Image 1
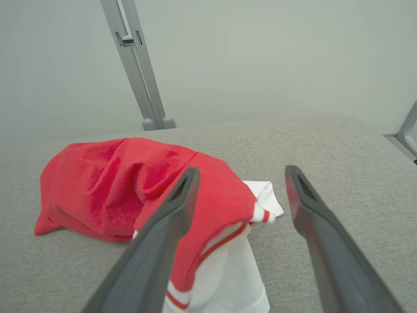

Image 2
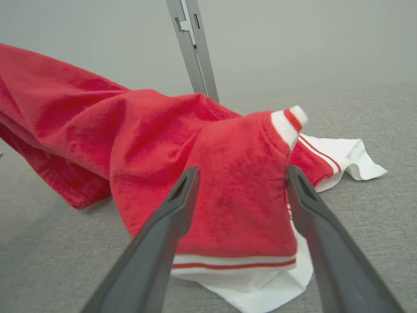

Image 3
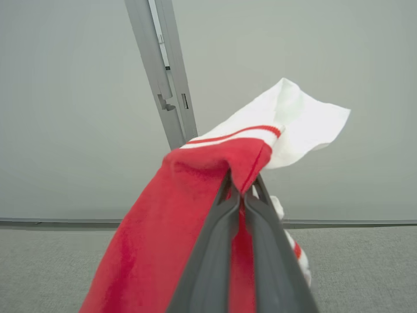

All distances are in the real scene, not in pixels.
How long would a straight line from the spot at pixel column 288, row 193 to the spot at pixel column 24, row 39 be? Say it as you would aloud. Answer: Six hundred eighty-nine millimetres
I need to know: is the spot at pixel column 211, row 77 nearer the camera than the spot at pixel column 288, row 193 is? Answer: Yes
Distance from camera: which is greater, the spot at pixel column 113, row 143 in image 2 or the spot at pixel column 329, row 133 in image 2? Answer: The spot at pixel column 329, row 133 in image 2
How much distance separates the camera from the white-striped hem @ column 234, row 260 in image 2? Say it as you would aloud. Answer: One hundred thirty-four millimetres
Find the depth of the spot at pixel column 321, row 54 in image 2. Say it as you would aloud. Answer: Five hundred sixty-eight millimetres
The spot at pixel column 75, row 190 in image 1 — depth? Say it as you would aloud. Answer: Two hundred forty-six millimetres
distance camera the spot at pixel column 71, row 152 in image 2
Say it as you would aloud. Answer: One hundred eighty-four millimetres
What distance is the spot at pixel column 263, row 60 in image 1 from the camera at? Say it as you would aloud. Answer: Six hundred twenty-one millimetres
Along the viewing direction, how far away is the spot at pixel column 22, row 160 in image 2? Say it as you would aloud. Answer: Four hundred nine millimetres
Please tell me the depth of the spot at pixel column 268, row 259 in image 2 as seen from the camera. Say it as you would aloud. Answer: One hundred twenty-seven millimetres
